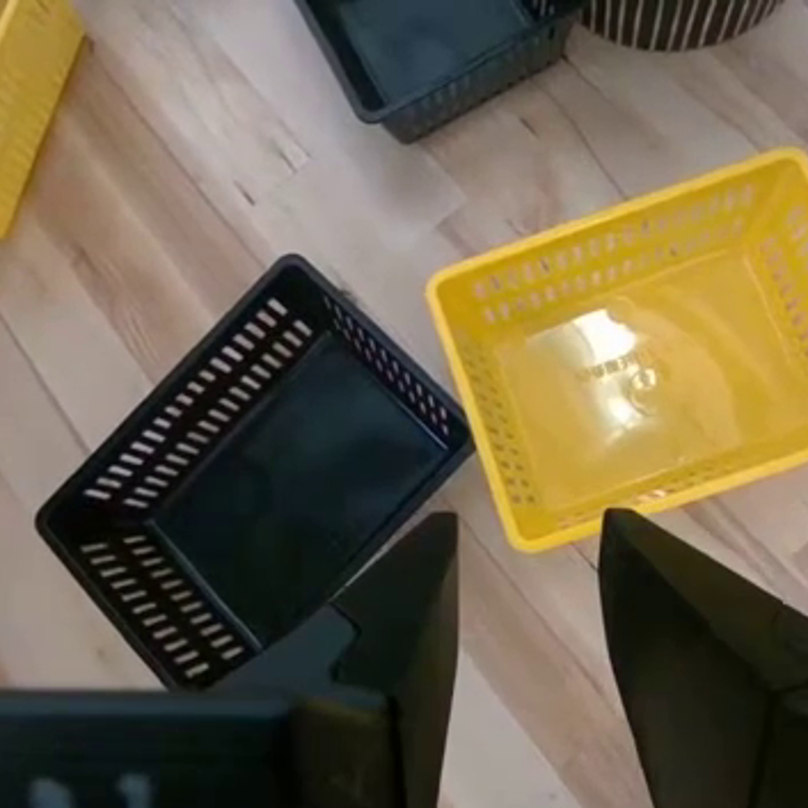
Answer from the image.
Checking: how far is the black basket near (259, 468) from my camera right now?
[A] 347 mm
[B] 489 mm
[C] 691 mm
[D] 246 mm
A
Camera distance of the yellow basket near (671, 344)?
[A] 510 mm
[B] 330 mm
B
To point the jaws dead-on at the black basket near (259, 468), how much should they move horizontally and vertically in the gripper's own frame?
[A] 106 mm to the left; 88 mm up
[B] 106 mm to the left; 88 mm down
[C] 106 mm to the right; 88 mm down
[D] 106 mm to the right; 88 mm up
B
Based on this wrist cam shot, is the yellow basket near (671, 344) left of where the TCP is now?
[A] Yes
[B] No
B
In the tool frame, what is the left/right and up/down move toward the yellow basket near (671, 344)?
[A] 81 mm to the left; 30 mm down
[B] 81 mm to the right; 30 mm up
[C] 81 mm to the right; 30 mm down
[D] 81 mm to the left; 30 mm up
C
